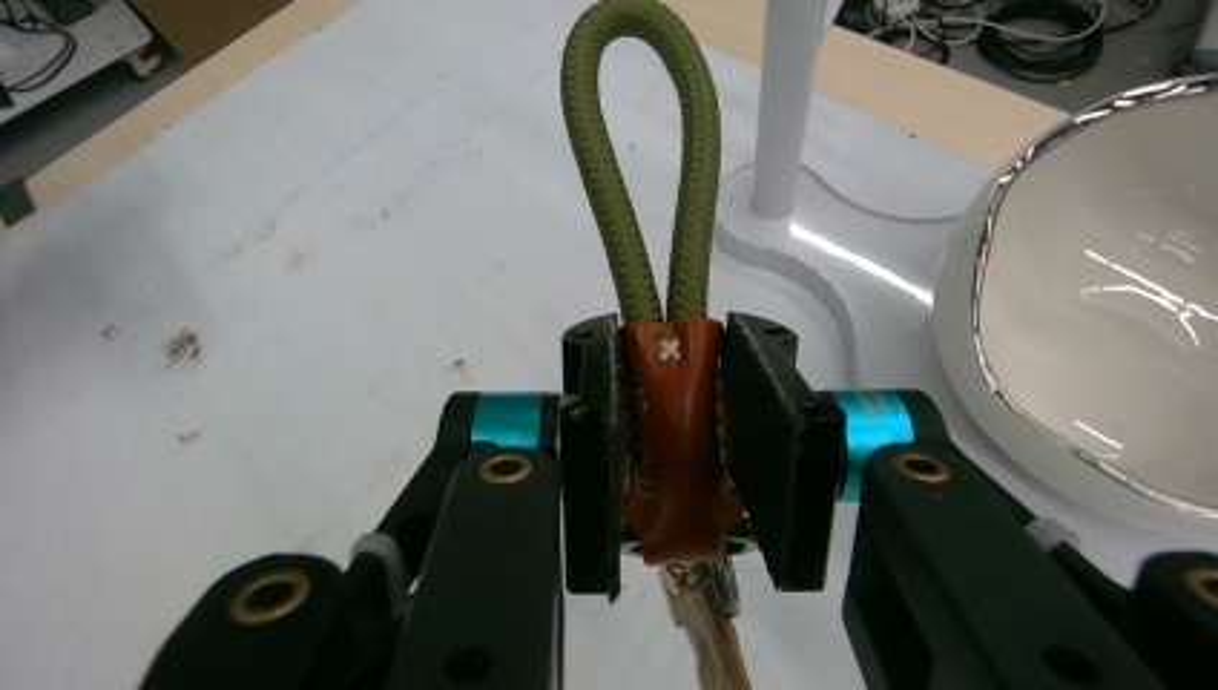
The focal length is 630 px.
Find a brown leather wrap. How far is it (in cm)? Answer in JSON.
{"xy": [682, 507], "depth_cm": 9.5}
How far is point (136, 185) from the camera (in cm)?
40.0
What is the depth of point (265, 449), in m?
0.291
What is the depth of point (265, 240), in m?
0.359
